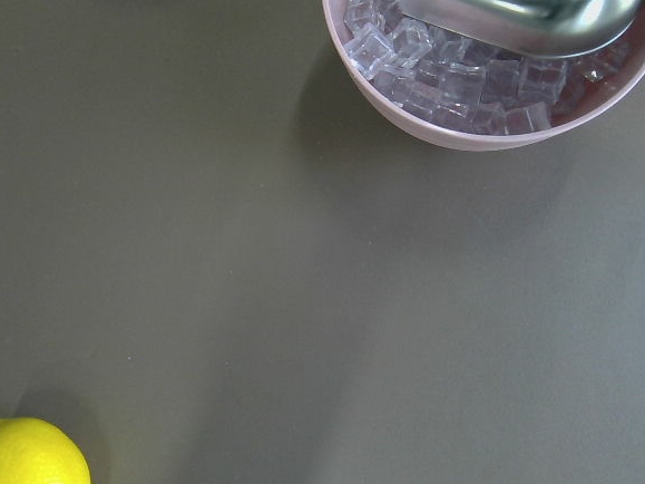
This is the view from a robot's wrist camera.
As far as I can tell, the spot at pixel [10, 207] is 15.7 inches from the camera.
A straight line from the spot at pixel [30, 124] to the spot at pixel [10, 207] would be 2.7 inches long.
The scene depth at the spot at pixel [595, 197] is 14.6 inches.
As far as I can tell, the spot at pixel [145, 388] is 14.6 inches from the camera.
The spot at pixel [84, 34] is at a depth of 16.5 inches.
The photo places the spot at pixel [30, 124] at a depth of 16.1 inches.
